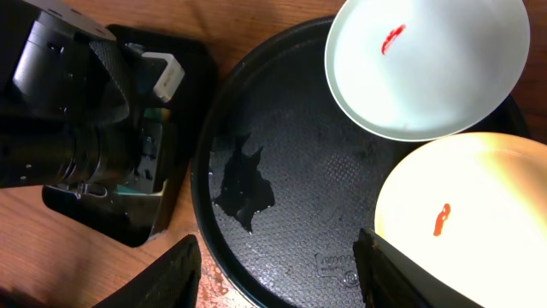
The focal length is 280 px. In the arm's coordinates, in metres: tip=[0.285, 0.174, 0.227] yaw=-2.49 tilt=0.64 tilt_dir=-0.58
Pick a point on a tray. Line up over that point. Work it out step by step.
Tray: pixel (291, 188)
Spot straight below the gripper: (321, 216)
Offset right in the picture ≈ -0.035 m
Offset up in the picture ≈ 0.033 m
Picture right, in the arm's axes = (cos(yaw), sin(yaw)) = (cos(-2.49), sin(-2.49)) = (-0.795, -0.606)
Picture up, in the arm's axes = (-sin(yaw), cos(yaw)) = (0.606, -0.795)
Move = offset right × picture right + offset up × picture up = -0.035 × (-0.795, -0.606) + 0.033 × (0.606, -0.795) = (0.048, -0.005) m
Goal = tip + move = (0.285, 0.174) + (0.048, -0.005) = (0.333, 0.169) m
Length of the move = √(0.048² + (-0.005)²) = 0.048 m
Lined up already (within 0.02 m)? 0.048 ≥ 0.02, so no
